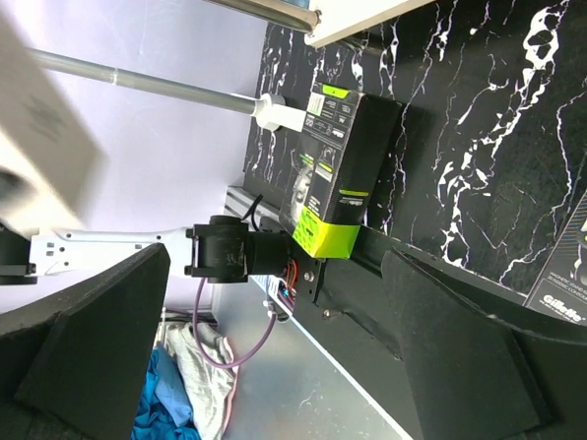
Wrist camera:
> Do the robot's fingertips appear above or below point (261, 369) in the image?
above
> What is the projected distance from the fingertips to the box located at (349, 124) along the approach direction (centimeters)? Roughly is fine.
roughly 23 cm
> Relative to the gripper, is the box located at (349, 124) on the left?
no
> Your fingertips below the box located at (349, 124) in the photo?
yes
